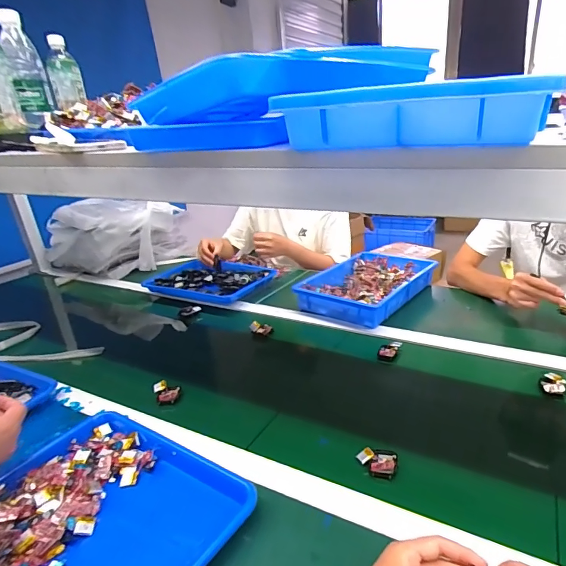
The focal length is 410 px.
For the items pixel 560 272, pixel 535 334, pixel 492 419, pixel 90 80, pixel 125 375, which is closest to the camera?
pixel 535 334

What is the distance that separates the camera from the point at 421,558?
35.6 centimetres

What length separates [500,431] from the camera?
43.59 inches

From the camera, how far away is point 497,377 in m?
0.776

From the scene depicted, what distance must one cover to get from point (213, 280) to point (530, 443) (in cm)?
98.1

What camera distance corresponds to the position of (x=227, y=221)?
157.7cm

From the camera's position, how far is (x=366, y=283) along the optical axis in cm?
98.3

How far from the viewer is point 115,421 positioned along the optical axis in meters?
0.649

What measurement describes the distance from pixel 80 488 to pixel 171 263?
100.5cm

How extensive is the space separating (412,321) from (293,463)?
0.547 metres

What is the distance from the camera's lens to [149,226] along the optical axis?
1.322m

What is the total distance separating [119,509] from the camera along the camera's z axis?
0.522m

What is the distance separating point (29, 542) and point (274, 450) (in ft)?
0.965

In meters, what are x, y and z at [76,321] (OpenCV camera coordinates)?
(-0.701, 0.137, 1.475)

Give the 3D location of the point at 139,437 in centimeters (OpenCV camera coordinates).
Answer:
(-20.6, 22.6, 60.7)

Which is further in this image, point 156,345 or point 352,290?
point 156,345

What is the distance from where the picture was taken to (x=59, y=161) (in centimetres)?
57.1

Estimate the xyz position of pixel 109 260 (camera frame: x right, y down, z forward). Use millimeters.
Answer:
(-525, -66, 1317)

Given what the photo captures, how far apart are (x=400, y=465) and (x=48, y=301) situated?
1.370m

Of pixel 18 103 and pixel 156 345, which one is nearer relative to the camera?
pixel 18 103

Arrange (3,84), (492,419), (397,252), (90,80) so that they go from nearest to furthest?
(3,84)
(492,419)
(90,80)
(397,252)

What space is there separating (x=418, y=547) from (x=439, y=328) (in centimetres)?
64.8

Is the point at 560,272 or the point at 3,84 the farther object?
the point at 560,272
